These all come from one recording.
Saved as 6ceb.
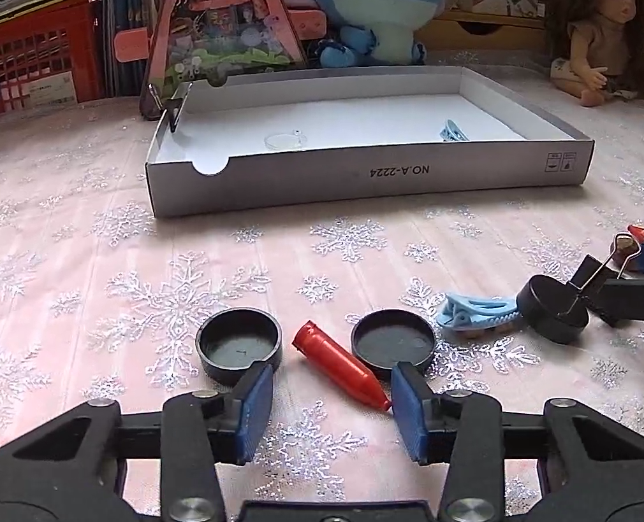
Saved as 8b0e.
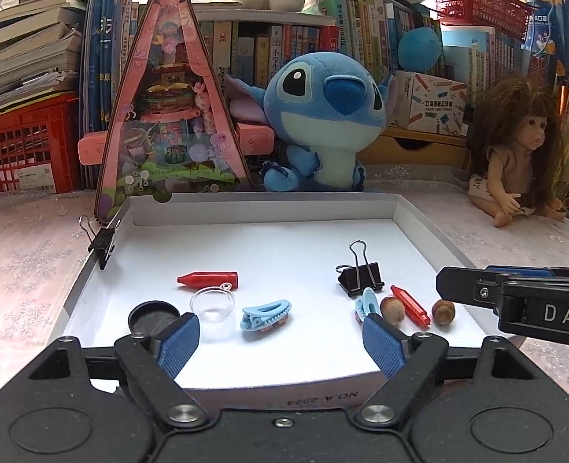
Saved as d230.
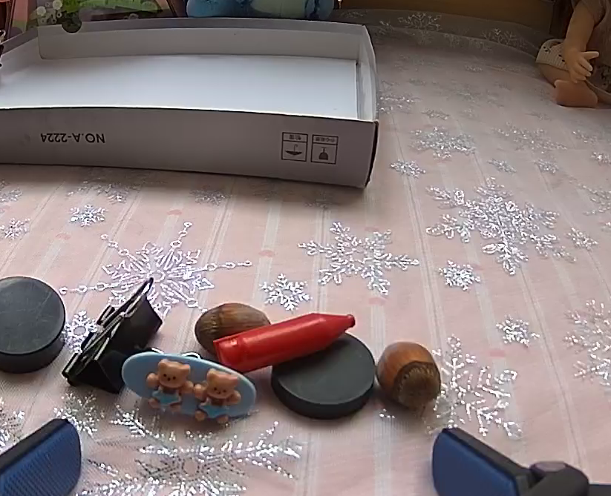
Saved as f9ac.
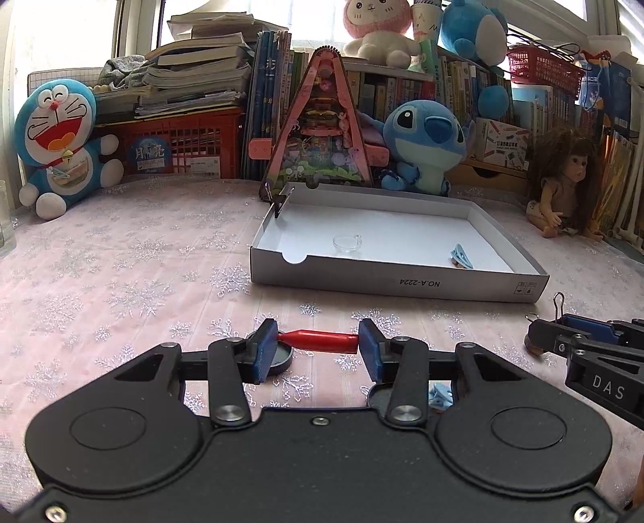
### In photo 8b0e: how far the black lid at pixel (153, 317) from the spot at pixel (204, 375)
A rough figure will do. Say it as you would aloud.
Fifty-one millimetres

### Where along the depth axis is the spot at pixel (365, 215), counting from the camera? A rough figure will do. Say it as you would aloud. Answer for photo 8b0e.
Three hundred sixty-seven millimetres

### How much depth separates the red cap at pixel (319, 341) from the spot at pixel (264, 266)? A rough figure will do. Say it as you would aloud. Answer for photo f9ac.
One hundred eight millimetres

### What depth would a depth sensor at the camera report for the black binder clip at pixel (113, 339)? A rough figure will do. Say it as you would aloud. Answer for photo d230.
One hundred sixty-one millimetres

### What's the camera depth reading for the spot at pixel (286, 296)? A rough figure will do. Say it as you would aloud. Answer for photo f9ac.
Two hundred fifty-one millimetres

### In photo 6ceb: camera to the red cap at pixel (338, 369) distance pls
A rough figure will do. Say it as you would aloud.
One hundred sixty-eight millimetres

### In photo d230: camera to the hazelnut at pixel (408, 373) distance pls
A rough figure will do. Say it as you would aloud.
One hundred sixty-two millimetres

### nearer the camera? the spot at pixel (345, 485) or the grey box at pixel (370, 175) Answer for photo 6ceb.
The spot at pixel (345, 485)

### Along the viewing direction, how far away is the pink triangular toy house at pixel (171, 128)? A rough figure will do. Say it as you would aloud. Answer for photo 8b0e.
Three hundred twenty millimetres

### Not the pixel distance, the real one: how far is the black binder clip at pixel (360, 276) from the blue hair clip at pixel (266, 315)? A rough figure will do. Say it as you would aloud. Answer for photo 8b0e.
Eighty-nine millimetres

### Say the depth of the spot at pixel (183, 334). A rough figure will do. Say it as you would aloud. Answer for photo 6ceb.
One hundred ninety-five millimetres

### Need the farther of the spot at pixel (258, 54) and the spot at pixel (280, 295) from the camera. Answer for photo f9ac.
The spot at pixel (258, 54)

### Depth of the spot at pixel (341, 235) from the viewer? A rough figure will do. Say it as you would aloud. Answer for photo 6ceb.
Two hundred fifty-six millimetres

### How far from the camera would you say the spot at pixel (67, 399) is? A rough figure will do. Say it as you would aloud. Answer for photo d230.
One hundred fifty-seven millimetres

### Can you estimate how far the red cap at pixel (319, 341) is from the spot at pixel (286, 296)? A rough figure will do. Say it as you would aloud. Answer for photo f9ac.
One hundred ten millimetres

